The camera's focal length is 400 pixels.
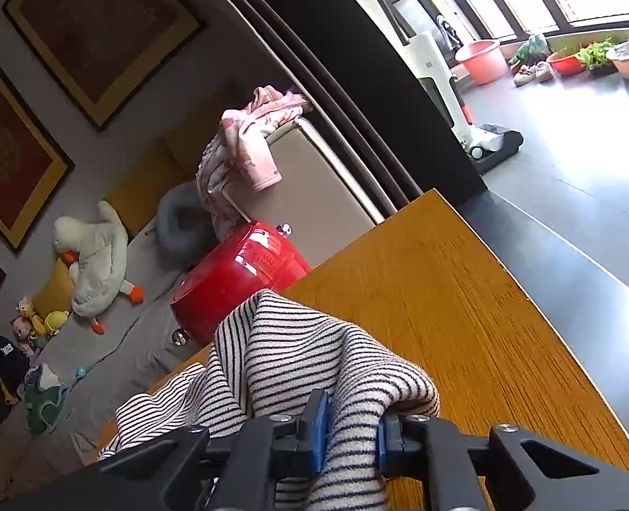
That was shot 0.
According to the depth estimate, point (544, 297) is 84 cm from the camera.
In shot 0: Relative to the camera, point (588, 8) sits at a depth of 171 cm.
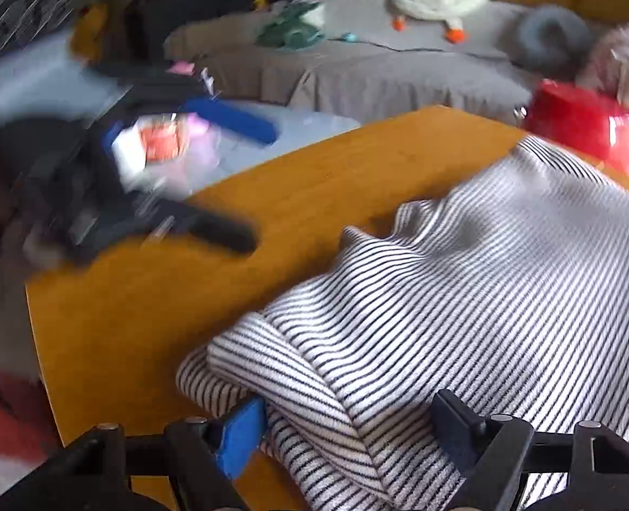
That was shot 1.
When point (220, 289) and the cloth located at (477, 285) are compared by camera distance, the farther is point (220, 289).
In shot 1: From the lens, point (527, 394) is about 14 cm away.
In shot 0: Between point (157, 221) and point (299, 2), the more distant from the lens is point (157, 221).
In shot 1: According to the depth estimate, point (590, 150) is 57 cm from the camera.
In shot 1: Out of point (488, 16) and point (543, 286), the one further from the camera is point (488, 16).
